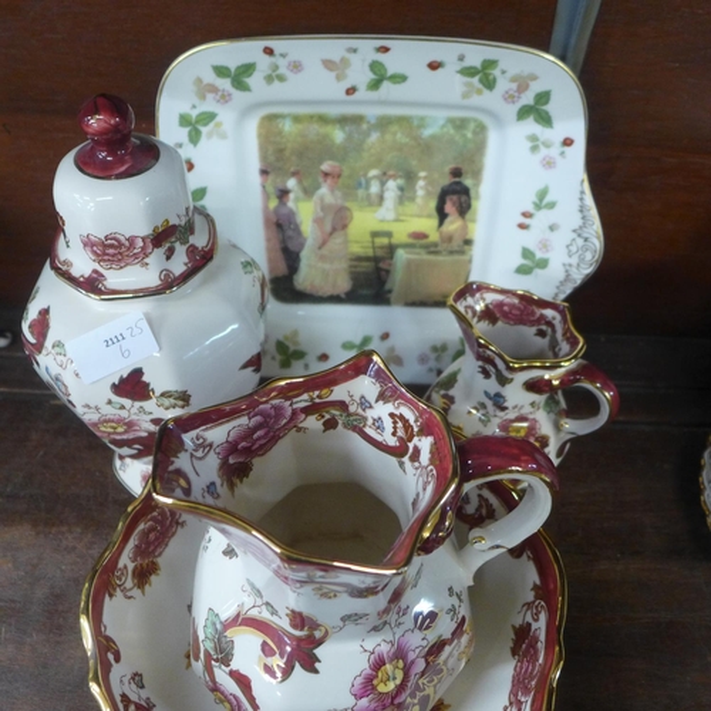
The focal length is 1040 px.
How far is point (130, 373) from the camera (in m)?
0.525
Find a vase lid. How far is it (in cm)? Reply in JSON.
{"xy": [125, 211], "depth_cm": 48.6}
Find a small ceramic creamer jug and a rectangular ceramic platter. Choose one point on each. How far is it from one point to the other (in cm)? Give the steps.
Small ceramic creamer jug: at (519, 370), depth ≈ 54.1 cm
Rectangular ceramic platter: at (442, 123), depth ≈ 58.4 cm
Gap across the image ≈ 14.4 cm
Depth gap = 58.4 − 54.1 = 4.3 cm
Total distance = √(gap across the image² + depth gap²) = √(14.4² + 4.3²) = 15.0 cm
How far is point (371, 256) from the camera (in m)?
0.633
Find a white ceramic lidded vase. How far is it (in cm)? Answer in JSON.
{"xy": [140, 293], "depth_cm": 51.1}
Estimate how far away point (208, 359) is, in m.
0.531
